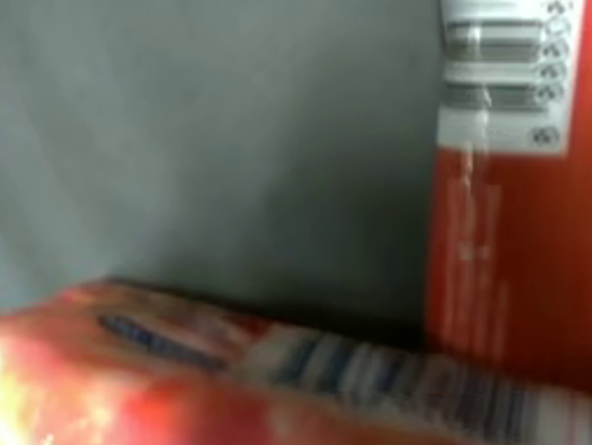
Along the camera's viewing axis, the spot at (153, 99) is 9.2 cm out.
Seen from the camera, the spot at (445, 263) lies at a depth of 8.5 cm.
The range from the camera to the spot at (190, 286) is 9.6 cm.
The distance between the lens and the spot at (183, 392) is 6.8 cm.
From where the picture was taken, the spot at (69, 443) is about 6.9 cm away.
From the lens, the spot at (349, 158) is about 9.0 cm away.
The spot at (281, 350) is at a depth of 8.1 cm.
